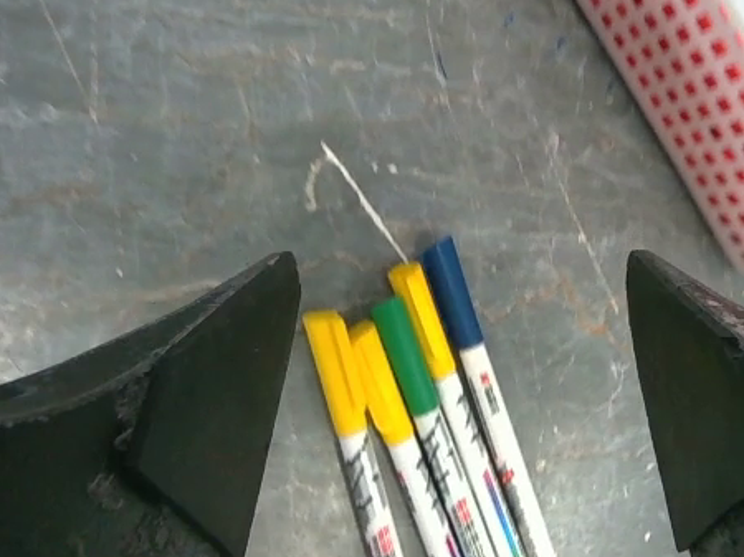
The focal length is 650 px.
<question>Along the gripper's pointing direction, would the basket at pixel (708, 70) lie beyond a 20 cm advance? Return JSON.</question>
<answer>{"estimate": false}</answer>
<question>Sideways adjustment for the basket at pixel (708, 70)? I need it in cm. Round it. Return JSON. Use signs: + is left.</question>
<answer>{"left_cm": -9}</answer>
